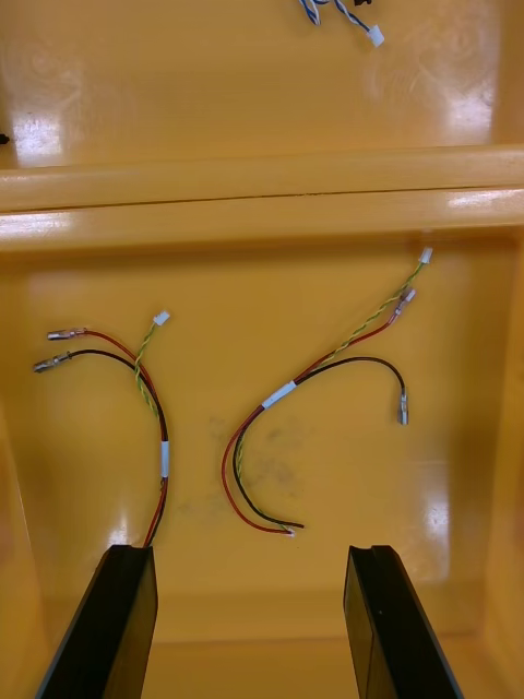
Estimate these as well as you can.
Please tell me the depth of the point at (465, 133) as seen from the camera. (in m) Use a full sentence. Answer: The point at (465, 133) is at a depth of 0.220 m.
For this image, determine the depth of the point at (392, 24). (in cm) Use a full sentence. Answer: The point at (392, 24) lies at roughly 20.8 cm from the camera.
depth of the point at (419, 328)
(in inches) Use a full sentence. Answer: The point at (419, 328) is at a depth of 9.7 in.
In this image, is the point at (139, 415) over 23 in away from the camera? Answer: no
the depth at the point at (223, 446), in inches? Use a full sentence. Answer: The point at (223, 446) lies at roughly 10.3 in from the camera.
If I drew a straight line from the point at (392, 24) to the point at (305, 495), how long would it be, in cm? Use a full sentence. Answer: The distance from the point at (392, 24) to the point at (305, 495) is 26.1 cm.
